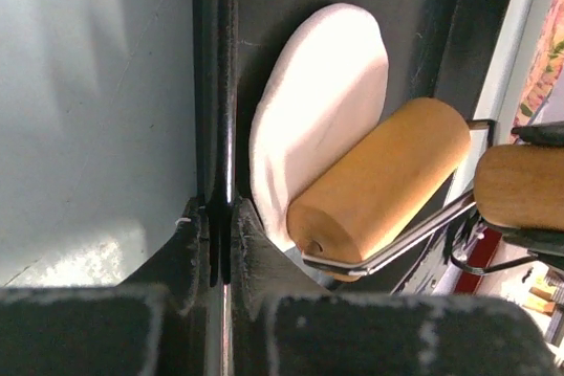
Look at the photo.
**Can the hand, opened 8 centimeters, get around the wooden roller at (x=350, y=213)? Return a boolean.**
true

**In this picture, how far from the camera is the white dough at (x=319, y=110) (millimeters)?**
about 175 millimeters

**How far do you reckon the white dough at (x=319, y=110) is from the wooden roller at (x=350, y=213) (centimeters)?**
about 4.1 centimeters

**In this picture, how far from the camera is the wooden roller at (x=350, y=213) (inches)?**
about 6.5 inches

